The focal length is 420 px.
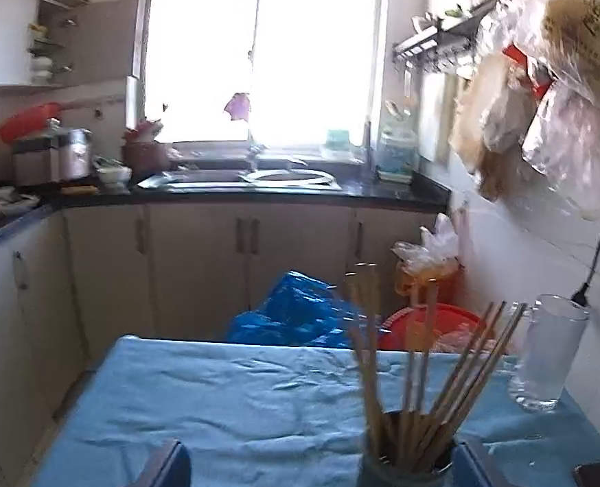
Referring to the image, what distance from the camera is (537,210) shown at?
890mm

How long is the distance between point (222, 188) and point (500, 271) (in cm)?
95.3

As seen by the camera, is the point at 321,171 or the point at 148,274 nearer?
the point at 148,274

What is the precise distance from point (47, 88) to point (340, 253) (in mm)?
1654

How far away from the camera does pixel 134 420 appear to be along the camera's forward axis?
44.2 centimetres

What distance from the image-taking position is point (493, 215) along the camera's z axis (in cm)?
111.1

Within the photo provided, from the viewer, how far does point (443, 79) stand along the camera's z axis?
4.731 feet

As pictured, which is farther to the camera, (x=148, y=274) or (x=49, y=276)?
(x=148, y=274)

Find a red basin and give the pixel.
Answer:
[399, 329]

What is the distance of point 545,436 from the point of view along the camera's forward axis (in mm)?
440

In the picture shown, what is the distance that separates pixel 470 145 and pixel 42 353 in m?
1.54

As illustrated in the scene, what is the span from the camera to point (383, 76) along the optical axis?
1.82 meters

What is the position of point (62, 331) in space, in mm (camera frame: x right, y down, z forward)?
(-936, 299, 1446)

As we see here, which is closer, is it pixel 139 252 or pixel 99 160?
pixel 139 252

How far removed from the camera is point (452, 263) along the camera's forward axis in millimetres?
1277

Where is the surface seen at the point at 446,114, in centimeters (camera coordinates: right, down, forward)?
(53.5, -50.5, 148.0)

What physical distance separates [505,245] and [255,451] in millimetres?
895

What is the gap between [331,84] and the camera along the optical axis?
1.96m
